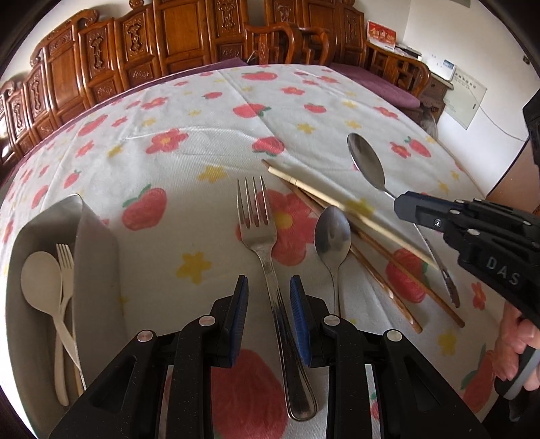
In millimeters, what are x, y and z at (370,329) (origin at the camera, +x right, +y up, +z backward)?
(70, -69, -121)

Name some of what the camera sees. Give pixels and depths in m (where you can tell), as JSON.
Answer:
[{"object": "small metal spoon", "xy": [332, 243], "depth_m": 0.146}, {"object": "cream spoon", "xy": [42, 280]}, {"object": "table", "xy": [209, 111], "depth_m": 0.260}, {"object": "grey tray", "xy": [95, 243], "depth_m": 0.105}, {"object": "white cloth", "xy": [189, 162], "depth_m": 0.198}, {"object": "metal fork", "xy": [263, 257], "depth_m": 0.147}]

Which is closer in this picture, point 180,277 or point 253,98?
point 180,277

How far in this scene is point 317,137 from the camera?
23.1cm

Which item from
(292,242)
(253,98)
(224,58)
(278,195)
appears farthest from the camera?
(224,58)

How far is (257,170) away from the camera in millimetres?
194

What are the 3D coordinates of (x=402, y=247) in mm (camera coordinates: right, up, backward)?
(117, -15, -157)

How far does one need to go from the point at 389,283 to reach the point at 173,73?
116.1cm

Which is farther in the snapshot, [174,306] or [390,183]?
[390,183]

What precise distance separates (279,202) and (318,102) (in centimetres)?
23.6

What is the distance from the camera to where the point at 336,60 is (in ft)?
3.091

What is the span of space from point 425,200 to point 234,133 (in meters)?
0.212

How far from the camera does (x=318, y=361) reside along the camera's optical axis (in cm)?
6.5

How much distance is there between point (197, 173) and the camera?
18.9cm

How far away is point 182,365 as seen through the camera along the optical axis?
2.06 inches

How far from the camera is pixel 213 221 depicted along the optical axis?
162 millimetres

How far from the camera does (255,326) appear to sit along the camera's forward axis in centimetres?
12.2

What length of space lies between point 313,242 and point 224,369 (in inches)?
4.32
